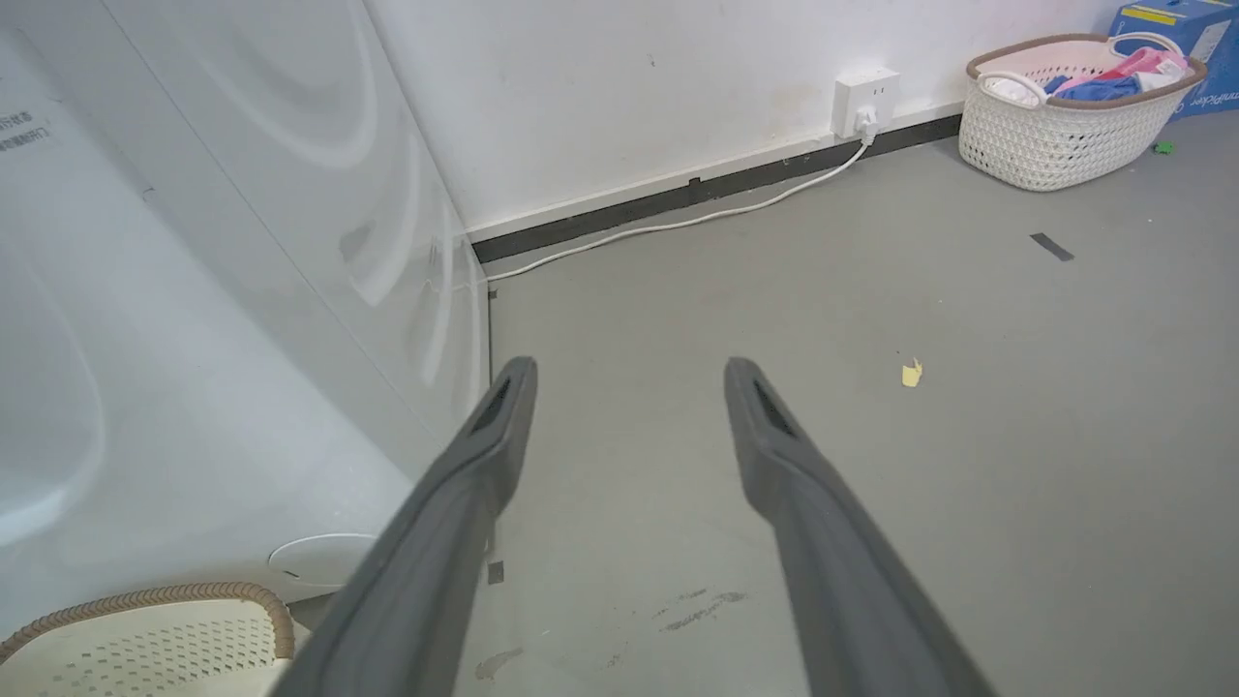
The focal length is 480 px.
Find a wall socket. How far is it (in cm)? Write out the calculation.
Position in the image: (866, 88)
Edges: (833, 103), (894, 103)
Apparent size = 894 - 833 = 61 px
Actual size ≈ 10.3 cm
Depth = focal length · actual size / apparent size = 480 · 10.3 / 61 = 81.0 cm
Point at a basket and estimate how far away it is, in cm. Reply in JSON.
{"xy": [1047, 146], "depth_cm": 66.9}
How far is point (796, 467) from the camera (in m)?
0.081
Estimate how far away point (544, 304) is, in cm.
75.2
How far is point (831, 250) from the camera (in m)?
0.719
